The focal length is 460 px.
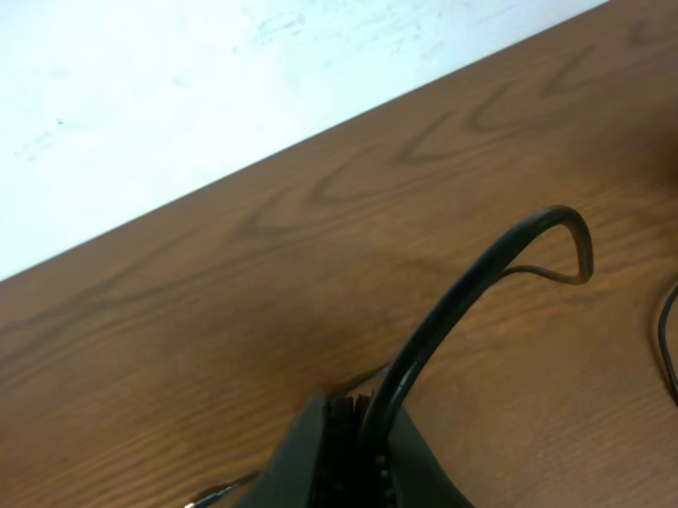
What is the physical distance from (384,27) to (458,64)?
5.08 inches

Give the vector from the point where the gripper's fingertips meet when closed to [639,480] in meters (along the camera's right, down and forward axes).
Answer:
(0.205, 0.123, 0.211)

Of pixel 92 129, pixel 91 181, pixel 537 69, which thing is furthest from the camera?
pixel 537 69

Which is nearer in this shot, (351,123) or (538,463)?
(538,463)

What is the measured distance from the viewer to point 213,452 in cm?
38.7

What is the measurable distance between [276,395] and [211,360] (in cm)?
7.9

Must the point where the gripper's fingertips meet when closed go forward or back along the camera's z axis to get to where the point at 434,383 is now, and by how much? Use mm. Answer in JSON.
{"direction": "forward", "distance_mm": 282}

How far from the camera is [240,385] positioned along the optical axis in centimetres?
41.6

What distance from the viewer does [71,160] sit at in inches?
19.46

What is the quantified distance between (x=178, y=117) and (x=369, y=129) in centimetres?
22.4

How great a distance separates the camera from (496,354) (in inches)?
14.91

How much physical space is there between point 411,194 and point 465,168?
6.7 cm

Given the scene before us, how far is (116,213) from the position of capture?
0.560 metres

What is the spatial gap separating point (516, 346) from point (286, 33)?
38.8 centimetres

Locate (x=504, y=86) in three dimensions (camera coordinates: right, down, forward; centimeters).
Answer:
(20.7, -20.8, 56.3)

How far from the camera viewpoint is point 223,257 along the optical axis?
50.9 cm

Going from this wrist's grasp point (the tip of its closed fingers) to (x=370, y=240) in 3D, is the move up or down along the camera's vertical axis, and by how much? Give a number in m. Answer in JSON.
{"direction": "up", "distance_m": 0.048}

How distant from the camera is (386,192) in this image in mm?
508

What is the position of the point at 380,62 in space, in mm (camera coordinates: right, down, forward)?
(51, -232, 553)

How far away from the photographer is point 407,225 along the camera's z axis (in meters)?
0.476

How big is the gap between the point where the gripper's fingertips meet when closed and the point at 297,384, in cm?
32.2

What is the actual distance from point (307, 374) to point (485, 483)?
0.549 feet

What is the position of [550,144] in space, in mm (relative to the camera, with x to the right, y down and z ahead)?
(232, -120, 495)

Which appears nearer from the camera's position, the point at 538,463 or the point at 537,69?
the point at 538,463

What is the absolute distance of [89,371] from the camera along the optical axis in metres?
0.462

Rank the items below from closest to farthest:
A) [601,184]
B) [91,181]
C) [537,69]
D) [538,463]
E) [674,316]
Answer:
[538,463], [674,316], [601,184], [91,181], [537,69]
